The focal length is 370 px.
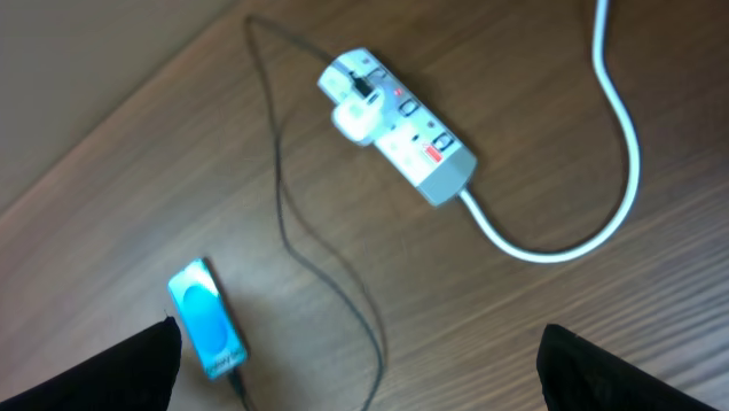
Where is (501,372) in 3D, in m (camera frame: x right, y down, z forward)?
(0.139, 0.170, 0.379)

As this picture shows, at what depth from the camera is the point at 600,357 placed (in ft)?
0.241

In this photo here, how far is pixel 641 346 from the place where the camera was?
34.7 cm

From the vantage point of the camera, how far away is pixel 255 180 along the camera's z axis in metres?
0.483

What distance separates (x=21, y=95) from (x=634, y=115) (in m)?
0.728

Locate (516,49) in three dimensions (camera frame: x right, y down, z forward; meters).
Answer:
(0.164, -0.168, 0.401)

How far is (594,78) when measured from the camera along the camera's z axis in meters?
0.377

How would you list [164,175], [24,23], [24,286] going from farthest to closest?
1. [24,286]
2. [164,175]
3. [24,23]

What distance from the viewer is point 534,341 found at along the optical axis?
1.223 feet

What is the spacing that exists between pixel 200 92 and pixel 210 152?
0.297 ft

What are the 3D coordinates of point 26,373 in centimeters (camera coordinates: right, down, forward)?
(-53.3, 26.5, 57.7)

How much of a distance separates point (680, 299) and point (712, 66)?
0.218 metres

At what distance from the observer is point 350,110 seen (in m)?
0.388

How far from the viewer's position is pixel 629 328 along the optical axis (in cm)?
35.0

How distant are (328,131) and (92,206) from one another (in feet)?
1.321

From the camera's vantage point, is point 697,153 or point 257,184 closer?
point 697,153

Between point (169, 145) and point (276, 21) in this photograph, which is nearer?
point (276, 21)

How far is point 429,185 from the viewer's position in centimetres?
39.1

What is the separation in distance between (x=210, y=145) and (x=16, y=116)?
0.884 feet

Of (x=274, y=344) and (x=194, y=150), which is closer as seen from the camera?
(x=274, y=344)

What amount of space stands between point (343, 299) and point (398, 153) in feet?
0.587

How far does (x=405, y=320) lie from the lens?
1.349ft

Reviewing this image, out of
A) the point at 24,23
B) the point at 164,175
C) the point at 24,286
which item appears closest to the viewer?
the point at 24,23
